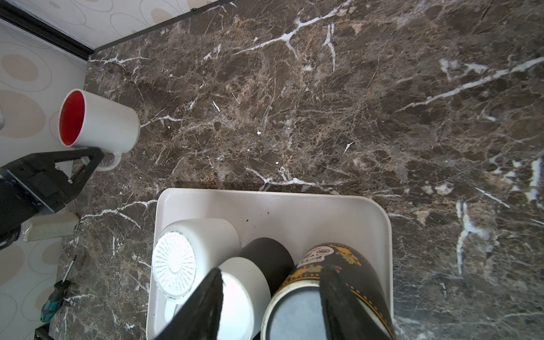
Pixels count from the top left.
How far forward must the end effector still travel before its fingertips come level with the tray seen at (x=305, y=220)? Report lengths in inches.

5.6 inches

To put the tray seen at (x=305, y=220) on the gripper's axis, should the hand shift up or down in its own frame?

down

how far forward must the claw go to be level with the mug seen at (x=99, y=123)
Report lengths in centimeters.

22.8 centimeters

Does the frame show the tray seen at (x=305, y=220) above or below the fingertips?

above

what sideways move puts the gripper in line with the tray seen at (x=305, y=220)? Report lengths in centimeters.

right 4.8 centimeters

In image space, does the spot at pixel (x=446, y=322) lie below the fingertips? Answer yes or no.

yes

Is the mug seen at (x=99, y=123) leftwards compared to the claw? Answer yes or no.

yes

